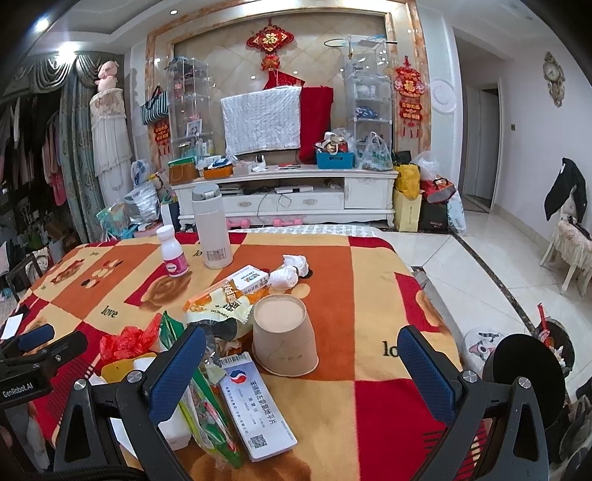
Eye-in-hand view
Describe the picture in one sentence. A gripper with blue-padded fingers is held over a cluttered table with an orange and red patterned cloth, in a living room with a white cabinet and red hanging decorations by the far wall.
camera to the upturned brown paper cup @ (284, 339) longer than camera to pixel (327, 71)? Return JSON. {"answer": false}
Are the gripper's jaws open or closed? Open
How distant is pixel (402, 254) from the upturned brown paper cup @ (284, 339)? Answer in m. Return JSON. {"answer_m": 1.46}
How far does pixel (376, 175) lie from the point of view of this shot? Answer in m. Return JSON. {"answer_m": 1.60}
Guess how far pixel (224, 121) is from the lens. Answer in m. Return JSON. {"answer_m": 1.85}
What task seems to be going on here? Possibly tidying the cluttered table
